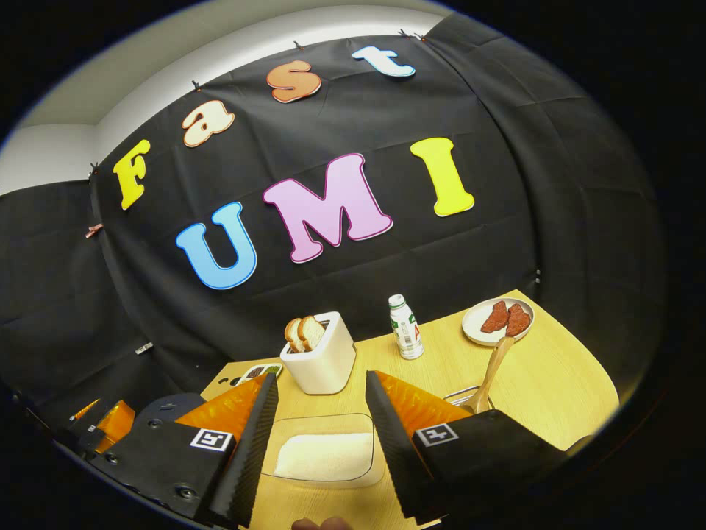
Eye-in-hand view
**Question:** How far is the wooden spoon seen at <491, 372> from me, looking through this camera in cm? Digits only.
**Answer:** 28

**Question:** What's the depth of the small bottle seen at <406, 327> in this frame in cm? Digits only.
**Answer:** 55

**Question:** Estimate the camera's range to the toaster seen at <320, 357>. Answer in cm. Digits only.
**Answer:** 49

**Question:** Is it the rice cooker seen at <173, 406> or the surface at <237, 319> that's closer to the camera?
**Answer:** rice cooker seen at <173, 406>

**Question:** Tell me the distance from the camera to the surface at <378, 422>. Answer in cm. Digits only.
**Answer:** 10

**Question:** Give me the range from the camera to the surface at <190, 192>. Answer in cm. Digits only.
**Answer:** 67

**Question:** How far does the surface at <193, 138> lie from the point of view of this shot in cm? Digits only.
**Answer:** 61

